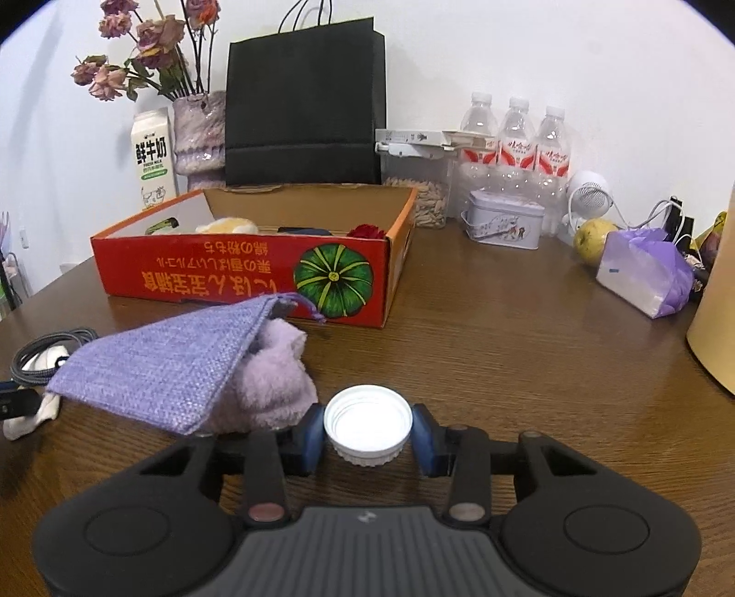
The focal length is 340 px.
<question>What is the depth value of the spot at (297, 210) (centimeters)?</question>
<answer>45.5 cm.</answer>
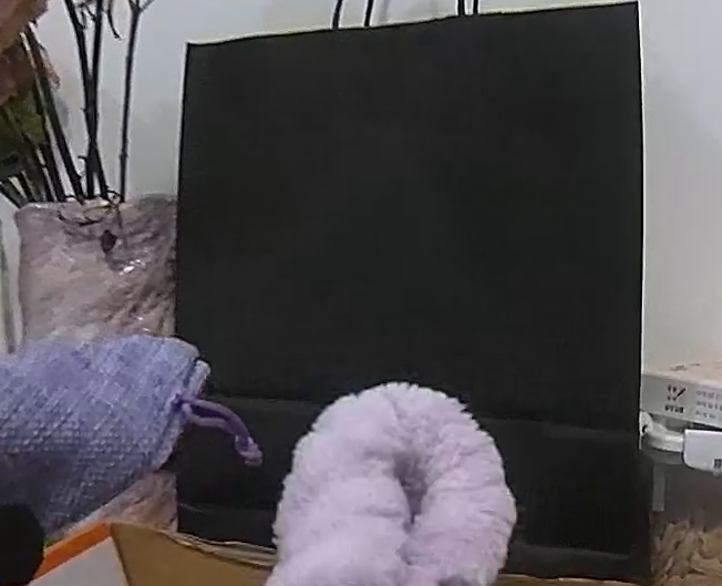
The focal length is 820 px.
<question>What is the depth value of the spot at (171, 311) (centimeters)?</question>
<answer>48.8 cm.</answer>
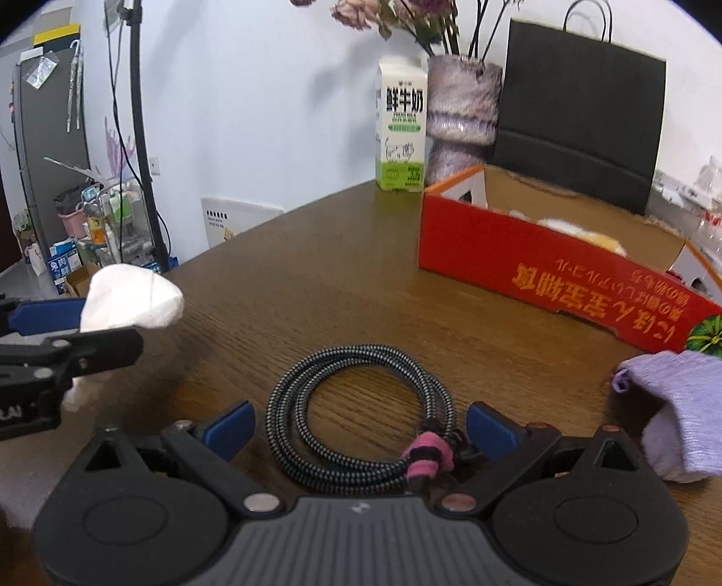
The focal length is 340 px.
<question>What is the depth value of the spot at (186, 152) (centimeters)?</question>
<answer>100.3 cm.</answer>
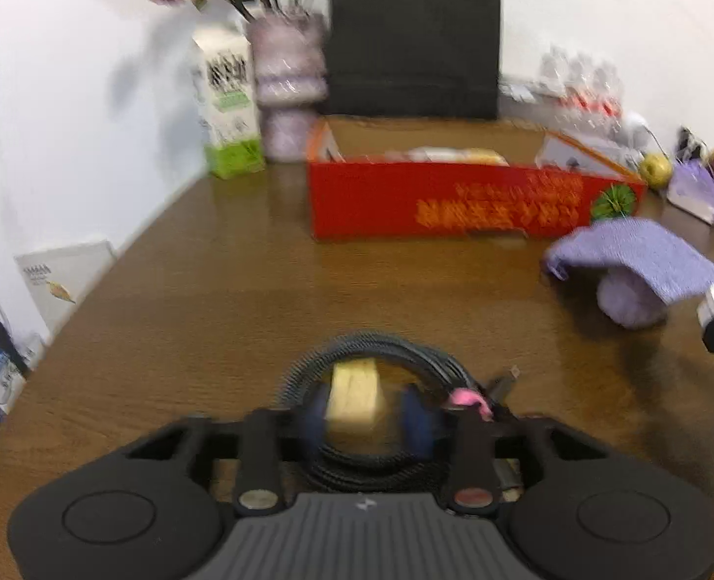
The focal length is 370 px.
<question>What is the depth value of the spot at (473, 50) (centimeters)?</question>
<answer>44.7 cm.</answer>
